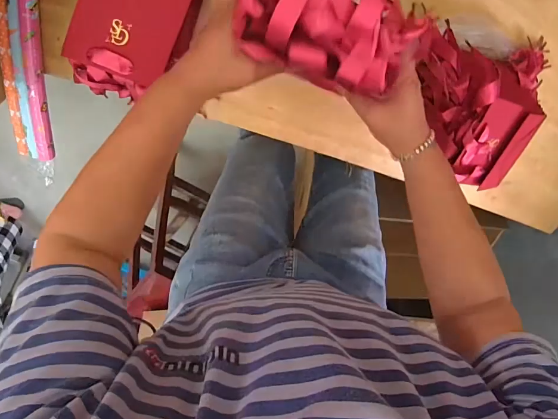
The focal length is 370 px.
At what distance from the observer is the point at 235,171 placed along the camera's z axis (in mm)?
660

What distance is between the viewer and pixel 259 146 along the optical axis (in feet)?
2.282

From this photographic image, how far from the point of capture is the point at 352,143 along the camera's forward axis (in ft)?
1.946

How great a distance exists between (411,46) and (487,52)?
20.5 cm

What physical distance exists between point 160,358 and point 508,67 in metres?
0.590

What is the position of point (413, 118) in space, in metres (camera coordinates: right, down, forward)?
(0.138, -0.089, 0.346)

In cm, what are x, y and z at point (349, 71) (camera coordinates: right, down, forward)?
(6.2, -11.6, 29.4)

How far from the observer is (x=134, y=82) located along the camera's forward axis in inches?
16.10

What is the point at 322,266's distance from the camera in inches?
22.43

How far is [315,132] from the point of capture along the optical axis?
58.6cm

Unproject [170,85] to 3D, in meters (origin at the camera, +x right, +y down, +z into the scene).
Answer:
(-0.100, -0.114, 0.316)

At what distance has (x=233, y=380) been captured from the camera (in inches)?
8.00

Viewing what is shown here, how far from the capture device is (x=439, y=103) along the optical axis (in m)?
0.453

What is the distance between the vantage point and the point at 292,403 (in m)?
0.178
